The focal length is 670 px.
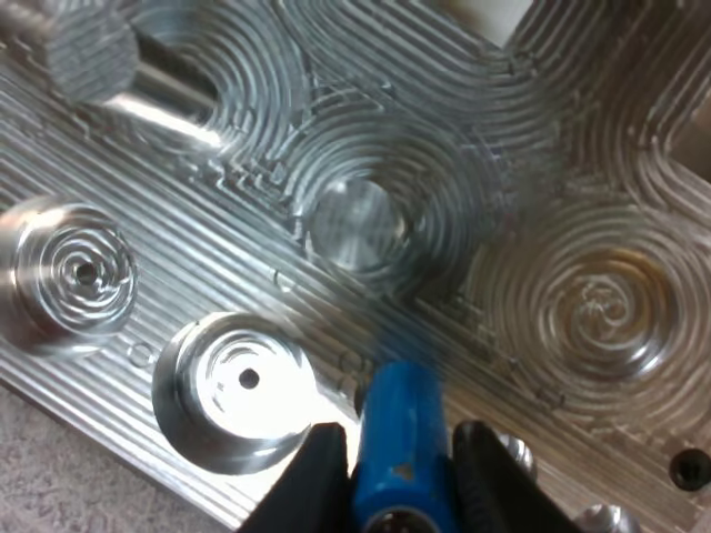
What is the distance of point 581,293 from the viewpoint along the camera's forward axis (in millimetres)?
162

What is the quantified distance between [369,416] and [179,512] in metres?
0.14

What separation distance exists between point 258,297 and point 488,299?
2.20 inches

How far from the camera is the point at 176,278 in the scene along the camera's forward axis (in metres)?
0.17

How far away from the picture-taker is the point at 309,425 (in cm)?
16.9

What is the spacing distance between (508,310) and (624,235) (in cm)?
3.2

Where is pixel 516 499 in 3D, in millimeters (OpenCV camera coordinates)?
(18, 27, 81)

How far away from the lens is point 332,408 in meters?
0.17

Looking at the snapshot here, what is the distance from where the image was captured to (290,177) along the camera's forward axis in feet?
0.53

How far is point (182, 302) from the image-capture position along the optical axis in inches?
6.58

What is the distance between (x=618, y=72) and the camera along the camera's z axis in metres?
0.16

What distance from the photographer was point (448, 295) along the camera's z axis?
0.16 m

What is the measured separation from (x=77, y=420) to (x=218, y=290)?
0.05 m

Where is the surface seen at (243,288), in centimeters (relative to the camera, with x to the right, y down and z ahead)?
(-2.9, 0.3, 16.6)

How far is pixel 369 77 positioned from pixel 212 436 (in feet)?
0.32

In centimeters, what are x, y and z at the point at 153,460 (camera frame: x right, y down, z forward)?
(-5.3, 4.6, 17.2)

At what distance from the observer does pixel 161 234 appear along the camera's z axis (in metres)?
0.17

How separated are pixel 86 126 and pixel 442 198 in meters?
0.09
